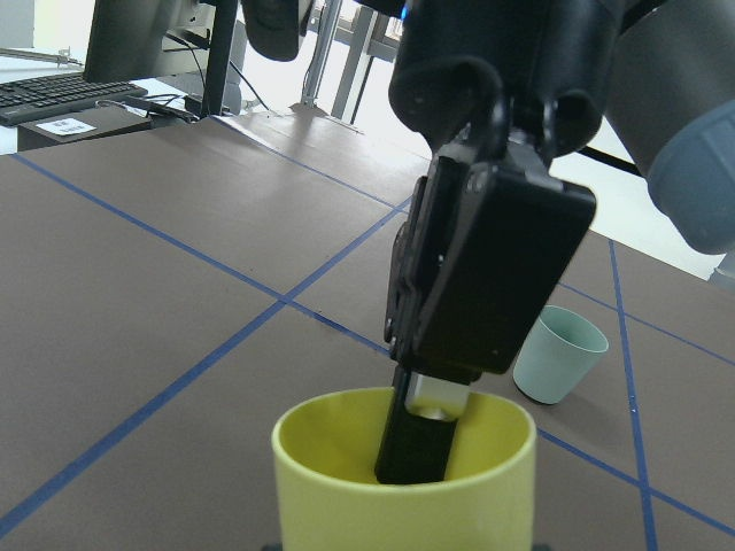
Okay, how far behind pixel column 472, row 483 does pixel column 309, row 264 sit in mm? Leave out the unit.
534
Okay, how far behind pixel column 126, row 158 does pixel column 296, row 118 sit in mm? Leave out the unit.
454
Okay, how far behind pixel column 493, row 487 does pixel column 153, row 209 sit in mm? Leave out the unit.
523
